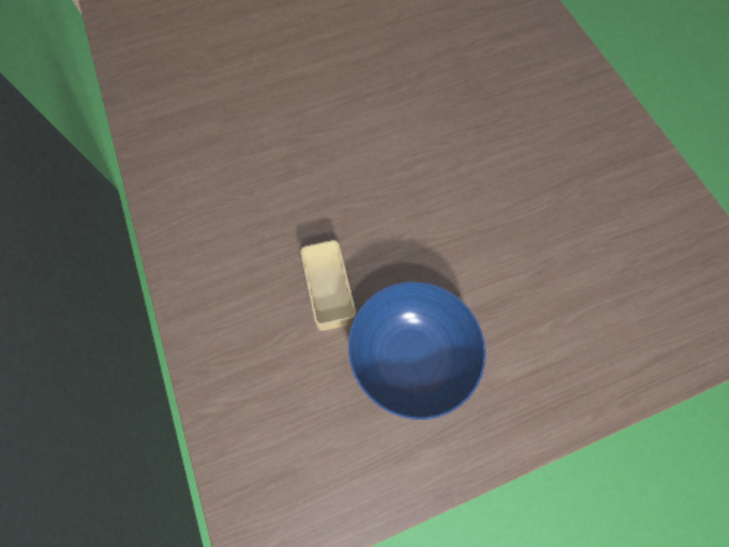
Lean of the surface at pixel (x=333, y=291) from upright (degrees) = 90
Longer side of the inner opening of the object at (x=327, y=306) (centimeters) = 12.1
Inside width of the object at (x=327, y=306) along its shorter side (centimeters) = 5.5
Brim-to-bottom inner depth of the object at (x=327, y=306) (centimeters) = 3.5
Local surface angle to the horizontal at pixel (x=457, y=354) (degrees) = 45
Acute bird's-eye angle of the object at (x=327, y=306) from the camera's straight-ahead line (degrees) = 17
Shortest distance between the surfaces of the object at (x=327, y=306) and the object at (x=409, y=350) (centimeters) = 1.4
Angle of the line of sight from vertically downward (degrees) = 19
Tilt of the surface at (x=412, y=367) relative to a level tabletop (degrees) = 0
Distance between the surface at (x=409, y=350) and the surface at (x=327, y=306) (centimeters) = 14.1
